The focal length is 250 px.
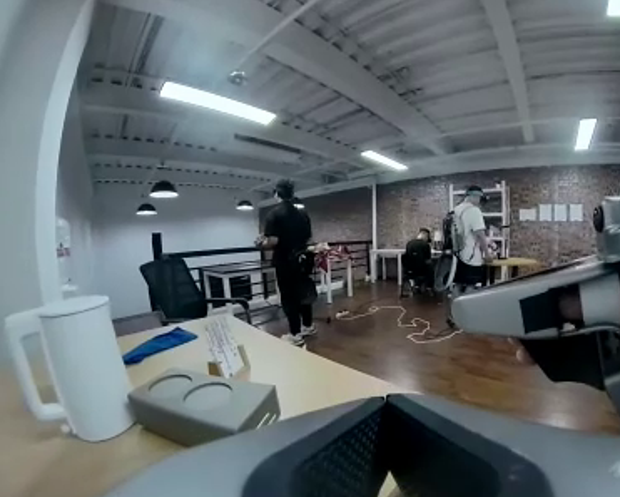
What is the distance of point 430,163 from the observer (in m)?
4.596

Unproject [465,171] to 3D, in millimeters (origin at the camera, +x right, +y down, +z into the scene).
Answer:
(2865, -1564, 4119)

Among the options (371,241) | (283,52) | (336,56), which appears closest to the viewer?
(283,52)

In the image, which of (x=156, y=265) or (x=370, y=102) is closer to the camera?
(x=156, y=265)

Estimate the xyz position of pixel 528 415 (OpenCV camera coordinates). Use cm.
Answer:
(119.1, 97.2, 88.6)

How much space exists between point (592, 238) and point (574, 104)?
2.286m

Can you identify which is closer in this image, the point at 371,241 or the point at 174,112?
the point at 174,112

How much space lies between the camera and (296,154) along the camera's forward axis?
4933 mm

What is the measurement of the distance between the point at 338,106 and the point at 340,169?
2.297m

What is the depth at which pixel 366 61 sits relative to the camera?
7.983ft

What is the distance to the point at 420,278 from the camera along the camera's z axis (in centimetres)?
383.9

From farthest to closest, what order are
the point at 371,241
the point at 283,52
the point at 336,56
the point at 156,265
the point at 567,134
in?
the point at 371,241
the point at 567,134
the point at 336,56
the point at 283,52
the point at 156,265

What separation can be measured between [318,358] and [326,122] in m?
4.146

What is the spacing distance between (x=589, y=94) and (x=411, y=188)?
139.86 inches

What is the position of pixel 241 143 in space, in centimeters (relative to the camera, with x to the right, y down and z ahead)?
(-119.3, -175.0, 425.9)

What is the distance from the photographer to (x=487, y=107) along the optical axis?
109.20 inches

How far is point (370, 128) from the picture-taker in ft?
13.191

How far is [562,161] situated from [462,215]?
115.94 inches

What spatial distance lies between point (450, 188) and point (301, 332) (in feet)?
12.600

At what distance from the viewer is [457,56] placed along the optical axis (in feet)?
6.621

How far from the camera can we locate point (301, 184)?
6245 millimetres

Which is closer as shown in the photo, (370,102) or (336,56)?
(336,56)

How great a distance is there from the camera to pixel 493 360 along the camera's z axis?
5.155ft
